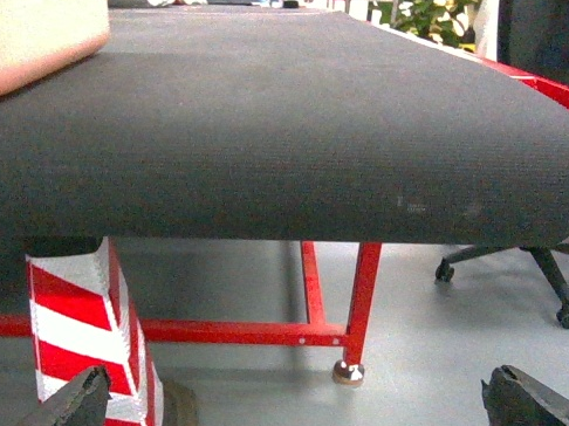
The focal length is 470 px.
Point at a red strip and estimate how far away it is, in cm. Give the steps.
Pixel: (54, 293)
Edges: (29, 282), (108, 318)
Span in pixels = sqrt((108 - 29)**2 + (318 - 282)**2) = 87 px
True span ~ 13.0 cm
Depth = focal length * true span / span in pixels = 470 * 13.0 / 87 = 70.2 cm
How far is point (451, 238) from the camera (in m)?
0.328
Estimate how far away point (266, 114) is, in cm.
29.7
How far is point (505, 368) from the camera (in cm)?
9.5
